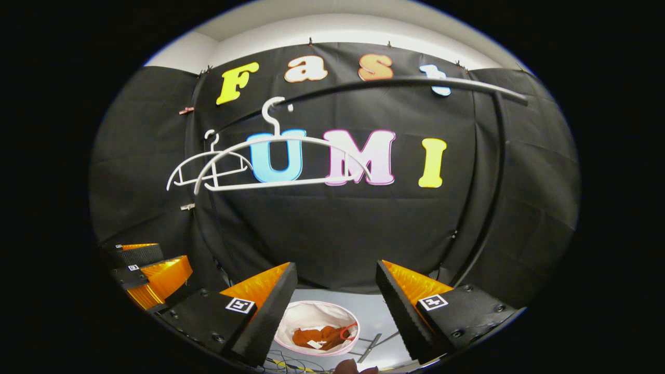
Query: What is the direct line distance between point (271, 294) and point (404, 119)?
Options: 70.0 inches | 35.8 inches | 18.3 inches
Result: 35.8 inches
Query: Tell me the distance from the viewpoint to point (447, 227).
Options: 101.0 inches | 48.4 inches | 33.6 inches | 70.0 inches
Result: 33.6 inches
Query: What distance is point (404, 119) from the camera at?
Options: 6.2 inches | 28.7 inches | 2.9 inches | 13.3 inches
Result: 28.7 inches
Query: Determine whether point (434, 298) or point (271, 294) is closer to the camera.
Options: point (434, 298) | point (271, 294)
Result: point (434, 298)
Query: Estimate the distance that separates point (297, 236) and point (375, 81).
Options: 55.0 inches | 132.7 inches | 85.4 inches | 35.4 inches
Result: 35.4 inches
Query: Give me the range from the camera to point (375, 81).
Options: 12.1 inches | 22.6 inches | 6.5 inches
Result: 6.5 inches
